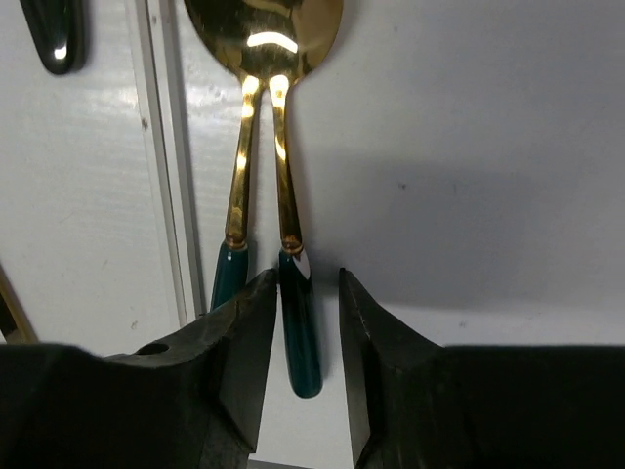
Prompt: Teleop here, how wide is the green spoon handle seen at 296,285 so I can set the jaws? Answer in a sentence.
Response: Side to side, the width of the green spoon handle seen at 296,285 is about 12 mm.

